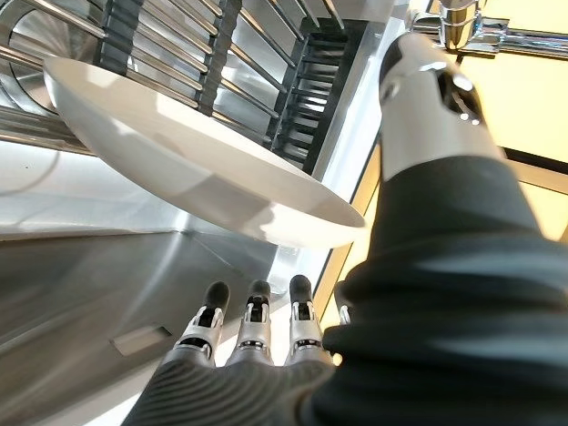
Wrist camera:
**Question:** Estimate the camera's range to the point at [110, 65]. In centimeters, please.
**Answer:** 22.8 centimeters

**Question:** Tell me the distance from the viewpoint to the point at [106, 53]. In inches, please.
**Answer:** 8.8 inches

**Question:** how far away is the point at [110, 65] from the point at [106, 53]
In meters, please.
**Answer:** 0.009 meters

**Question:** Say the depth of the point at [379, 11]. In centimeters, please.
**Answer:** 31.4 centimeters

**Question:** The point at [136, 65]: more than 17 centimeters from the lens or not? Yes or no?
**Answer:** yes

